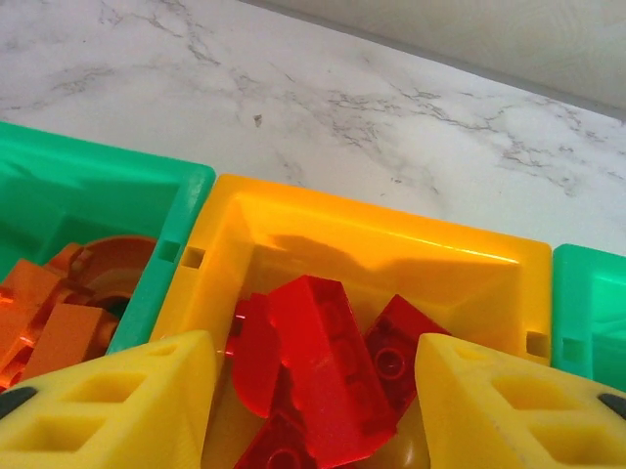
Question: Please determine how far apart pixel (23, 404) and the yellow bin seen at (391, 244) are. Use centimeters. Return JSON.
Answer: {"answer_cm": 11.1}

Question: Is the camera closer to pixel (202, 351) than to the yellow bin seen at (391, 244)? Return JSON.
Answer: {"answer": true}

Question: How far is pixel (302, 66) to pixel (558, 124)? Use centimeters. Return JSON.
Answer: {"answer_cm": 17.0}

Question: From where this photo was taken, how far away is pixel (23, 404)? Use centimeters. Return JSON.
Answer: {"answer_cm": 6.1}

Question: Give me the range from the camera to pixel (302, 66). Use centimeters. Return JSON.
Answer: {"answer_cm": 26.0}

Question: How far off is pixel (243, 83) from whoever took this picture? Use centimeters. Return JSON.
Answer: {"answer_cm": 25.6}

Question: Need the farther of pixel (558, 124) and pixel (268, 208) from the camera. Return JSON.
Answer: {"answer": "pixel (558, 124)"}

